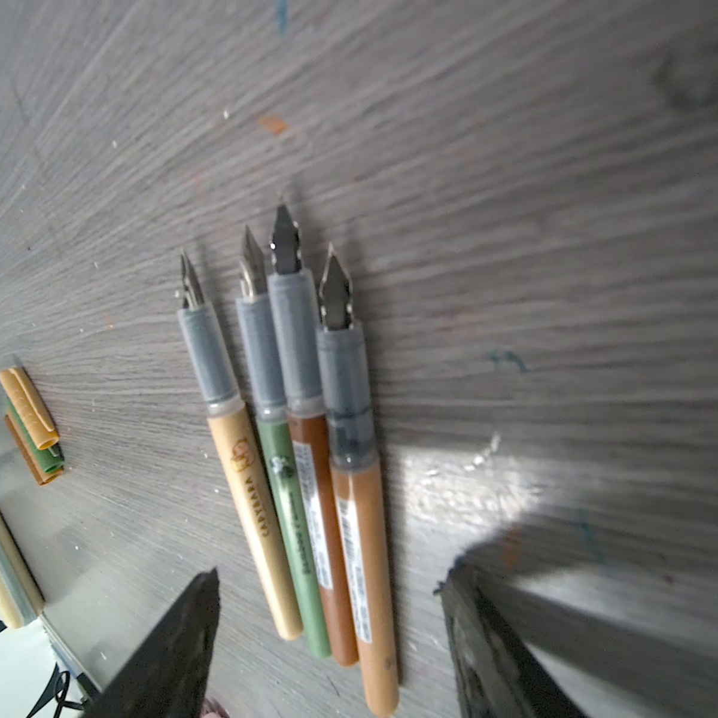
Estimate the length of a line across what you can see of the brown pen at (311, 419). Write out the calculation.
Actual span ≈ 12.1 cm
Opposite edges: (278, 207), (350, 665)
Span in pixels = sqrt((350 - 278)^2 + (665 - 207)^2) = 464 px
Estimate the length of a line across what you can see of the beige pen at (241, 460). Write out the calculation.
Actual span ≈ 11.5 cm
Opposite edges: (182, 270), (297, 637)
Span in pixels = sqrt((297 - 182)^2 + (637 - 270)^2) = 385 px
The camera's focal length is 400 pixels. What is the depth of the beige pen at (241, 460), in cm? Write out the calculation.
Depth = focal length * actual span / span in pixels = 400 * 11.5 / 385 = 11.9 cm
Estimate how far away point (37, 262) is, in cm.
19.2
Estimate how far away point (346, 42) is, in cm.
7.1
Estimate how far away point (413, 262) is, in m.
0.077
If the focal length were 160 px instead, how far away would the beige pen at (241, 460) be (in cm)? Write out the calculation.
Depth = focal length * actual span / span in pixels = 160 * 11.5 / 385 = 4.8 cm
